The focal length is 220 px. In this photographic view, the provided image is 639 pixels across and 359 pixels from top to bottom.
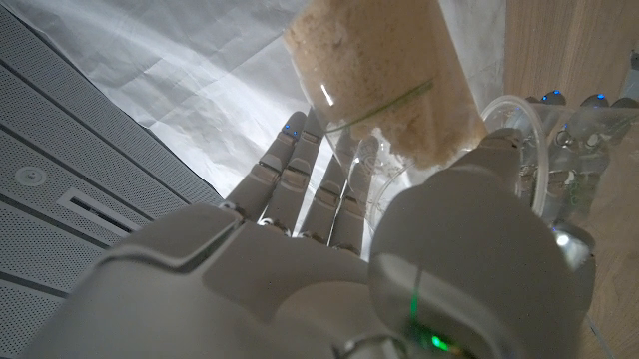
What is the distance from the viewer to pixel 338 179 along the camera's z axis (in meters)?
0.131

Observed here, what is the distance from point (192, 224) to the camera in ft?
0.227

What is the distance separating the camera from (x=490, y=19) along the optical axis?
1.317 feet

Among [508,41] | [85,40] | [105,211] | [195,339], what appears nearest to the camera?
[195,339]

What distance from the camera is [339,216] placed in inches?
4.89

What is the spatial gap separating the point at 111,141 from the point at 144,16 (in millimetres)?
991

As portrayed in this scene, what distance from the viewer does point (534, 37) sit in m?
0.342

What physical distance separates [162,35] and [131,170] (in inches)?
39.68

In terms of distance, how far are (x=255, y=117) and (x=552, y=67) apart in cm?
56.6

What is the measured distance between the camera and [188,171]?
1.386m

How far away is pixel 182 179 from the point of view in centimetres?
135.5

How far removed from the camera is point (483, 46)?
1.402 feet

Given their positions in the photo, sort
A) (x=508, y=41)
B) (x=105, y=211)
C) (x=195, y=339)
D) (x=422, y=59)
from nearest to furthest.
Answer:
(x=195, y=339) → (x=422, y=59) → (x=508, y=41) → (x=105, y=211)

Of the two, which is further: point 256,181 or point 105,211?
point 105,211

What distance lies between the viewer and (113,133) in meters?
1.118

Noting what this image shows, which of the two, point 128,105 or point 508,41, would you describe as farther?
point 128,105

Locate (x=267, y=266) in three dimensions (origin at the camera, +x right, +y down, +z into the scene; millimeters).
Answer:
(-16, 21, 65)

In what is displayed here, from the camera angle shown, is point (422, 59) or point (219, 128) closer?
point (422, 59)

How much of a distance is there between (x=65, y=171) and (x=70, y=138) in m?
0.142

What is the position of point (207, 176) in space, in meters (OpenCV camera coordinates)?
(-0.359, -0.032, 0.684)

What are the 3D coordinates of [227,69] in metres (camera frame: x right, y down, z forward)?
(-0.201, -0.228, 0.464)

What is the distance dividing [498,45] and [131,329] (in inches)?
23.91

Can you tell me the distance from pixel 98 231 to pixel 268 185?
137.2 cm
